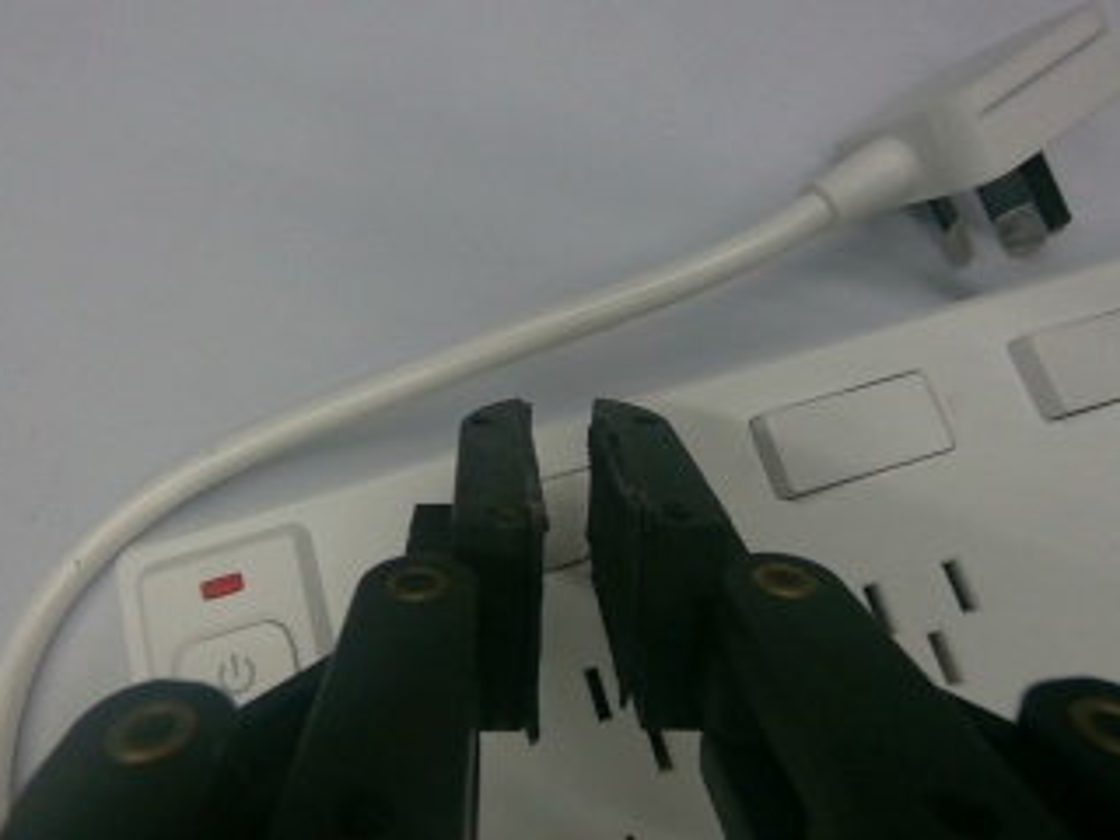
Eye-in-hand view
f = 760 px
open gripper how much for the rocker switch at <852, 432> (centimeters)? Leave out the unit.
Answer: 1.3
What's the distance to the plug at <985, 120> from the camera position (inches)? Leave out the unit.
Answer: 4.8
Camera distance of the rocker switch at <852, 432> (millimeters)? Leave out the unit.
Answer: 120
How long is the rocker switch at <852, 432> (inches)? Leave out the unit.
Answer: 1.2
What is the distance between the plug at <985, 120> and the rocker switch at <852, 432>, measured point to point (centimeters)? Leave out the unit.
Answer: 5.5
